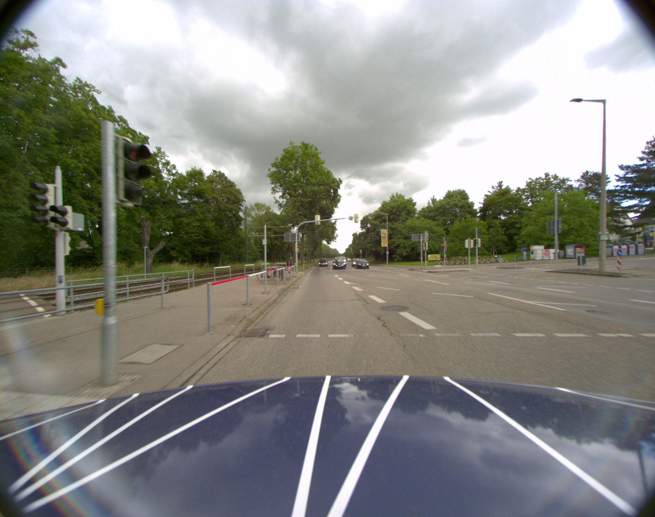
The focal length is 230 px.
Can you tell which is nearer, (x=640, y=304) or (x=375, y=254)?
(x=640, y=304)

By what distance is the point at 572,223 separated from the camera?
105 ft

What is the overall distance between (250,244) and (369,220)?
1225 inches

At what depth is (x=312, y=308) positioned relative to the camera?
26.3 ft

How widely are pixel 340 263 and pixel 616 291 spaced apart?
82.2 feet

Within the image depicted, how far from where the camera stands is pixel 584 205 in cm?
3214

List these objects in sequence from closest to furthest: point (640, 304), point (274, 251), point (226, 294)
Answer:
point (640, 304)
point (226, 294)
point (274, 251)

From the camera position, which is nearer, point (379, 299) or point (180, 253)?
point (379, 299)

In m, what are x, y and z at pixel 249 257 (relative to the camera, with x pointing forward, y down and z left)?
(48.38, -0.85, 16.77)

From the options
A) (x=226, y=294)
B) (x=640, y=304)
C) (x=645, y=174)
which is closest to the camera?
(x=640, y=304)

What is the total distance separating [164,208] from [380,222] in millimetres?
40775

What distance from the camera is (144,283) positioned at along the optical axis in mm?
16790

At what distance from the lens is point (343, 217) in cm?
2485

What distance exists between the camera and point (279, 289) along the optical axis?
38.9 ft

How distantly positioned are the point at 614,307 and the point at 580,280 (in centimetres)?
783

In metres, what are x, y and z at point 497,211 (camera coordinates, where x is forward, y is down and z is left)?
(48.89, -10.61, -35.98)

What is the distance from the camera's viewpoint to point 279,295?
9999 millimetres

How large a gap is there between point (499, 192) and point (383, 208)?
25942mm

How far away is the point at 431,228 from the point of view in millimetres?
47798

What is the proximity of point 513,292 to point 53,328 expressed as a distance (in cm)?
1417

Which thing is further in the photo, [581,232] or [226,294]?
[581,232]

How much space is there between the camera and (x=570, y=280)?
12226 mm

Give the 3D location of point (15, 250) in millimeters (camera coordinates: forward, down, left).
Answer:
(17674, -801, 24108)
